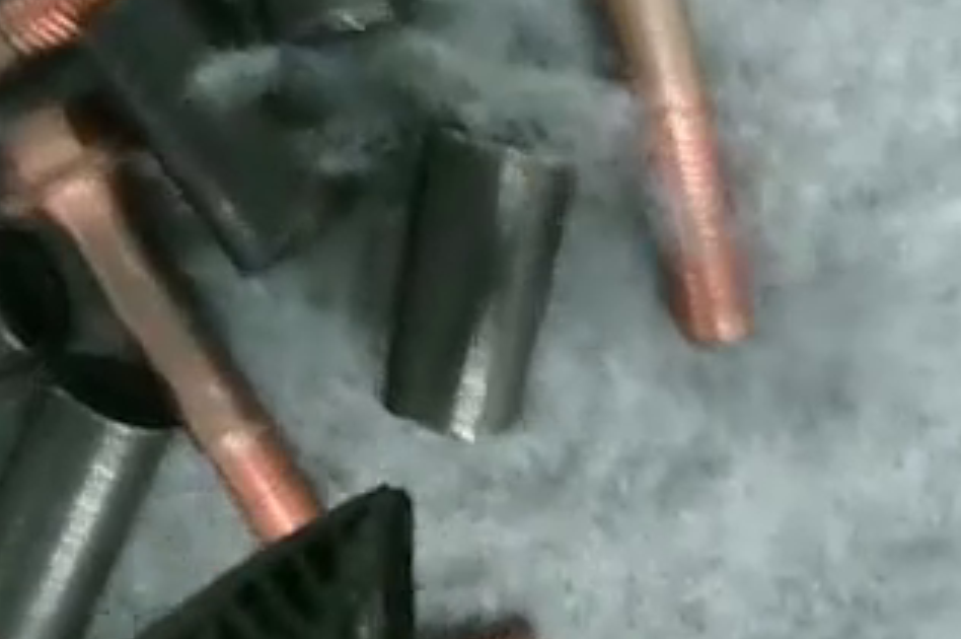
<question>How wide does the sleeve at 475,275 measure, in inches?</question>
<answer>Just about 0.7 in.</answer>
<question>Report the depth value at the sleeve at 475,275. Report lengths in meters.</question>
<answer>Its depth is about 0.153 m.</answer>
